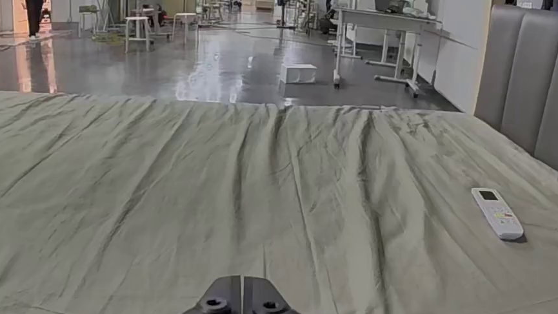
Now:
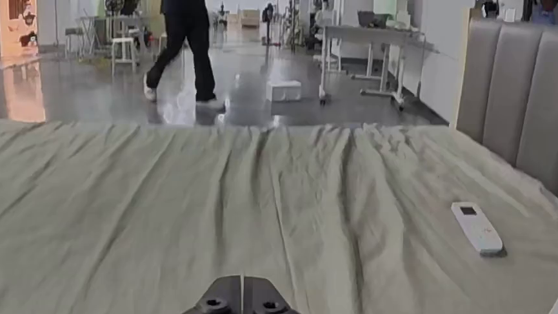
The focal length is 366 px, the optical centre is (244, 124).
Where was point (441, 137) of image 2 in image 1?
[459, 122]
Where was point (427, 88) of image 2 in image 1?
[442, 77]
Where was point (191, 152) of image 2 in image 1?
[208, 126]
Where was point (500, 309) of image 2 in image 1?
[520, 294]
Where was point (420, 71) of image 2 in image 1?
[436, 59]
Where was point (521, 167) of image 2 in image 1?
[539, 157]
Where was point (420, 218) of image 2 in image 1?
[440, 200]
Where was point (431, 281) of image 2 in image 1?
[453, 263]
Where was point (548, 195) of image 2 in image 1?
out of view
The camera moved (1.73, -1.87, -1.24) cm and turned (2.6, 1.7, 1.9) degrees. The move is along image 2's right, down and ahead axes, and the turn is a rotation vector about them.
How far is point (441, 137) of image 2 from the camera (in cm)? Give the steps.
Match in image 1: (459, 122)
Lens distortion: too large to triangulate
Estimated depth: about 95.8 cm
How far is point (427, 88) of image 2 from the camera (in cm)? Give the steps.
Match in image 1: (442, 77)
Lens distortion: too large to triangulate
Estimated depth: about 311.1 cm
